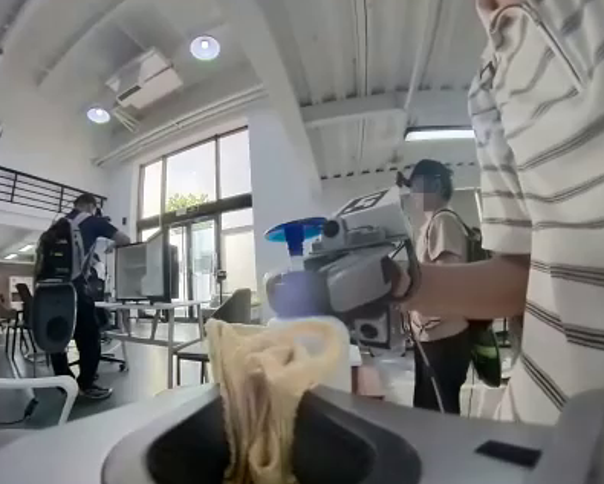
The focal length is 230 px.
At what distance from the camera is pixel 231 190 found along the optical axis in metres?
4.671

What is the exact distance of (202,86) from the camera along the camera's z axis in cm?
434.0

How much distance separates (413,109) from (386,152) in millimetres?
1023

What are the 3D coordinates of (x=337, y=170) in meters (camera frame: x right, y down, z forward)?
(0.568, -1.119, 3.698)

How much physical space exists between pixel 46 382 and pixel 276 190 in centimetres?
399.7

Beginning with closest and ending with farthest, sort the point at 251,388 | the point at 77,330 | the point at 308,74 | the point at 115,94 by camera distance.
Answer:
1. the point at 251,388
2. the point at 77,330
3. the point at 308,74
4. the point at 115,94

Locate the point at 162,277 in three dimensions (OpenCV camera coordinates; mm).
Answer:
(-853, 211, 1247)

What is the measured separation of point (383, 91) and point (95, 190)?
6357 mm

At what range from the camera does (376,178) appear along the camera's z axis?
3.765 m

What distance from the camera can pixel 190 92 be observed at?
4.381 m

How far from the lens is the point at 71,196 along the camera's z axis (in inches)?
146.58

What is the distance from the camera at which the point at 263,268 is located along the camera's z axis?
157.24 inches

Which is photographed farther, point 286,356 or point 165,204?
point 165,204

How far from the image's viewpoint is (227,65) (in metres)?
4.128

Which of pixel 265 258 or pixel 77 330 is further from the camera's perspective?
pixel 265 258

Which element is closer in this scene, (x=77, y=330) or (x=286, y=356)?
(x=286, y=356)

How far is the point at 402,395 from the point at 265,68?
2.744m

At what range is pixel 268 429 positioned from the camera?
0.232ft

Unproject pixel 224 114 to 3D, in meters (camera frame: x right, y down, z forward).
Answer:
(-1.527, -2.755, 4.470)

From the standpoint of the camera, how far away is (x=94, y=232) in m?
1.216

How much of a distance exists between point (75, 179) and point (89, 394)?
5.430m

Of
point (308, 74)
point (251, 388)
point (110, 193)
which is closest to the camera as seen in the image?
point (251, 388)

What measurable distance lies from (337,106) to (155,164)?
494.4cm
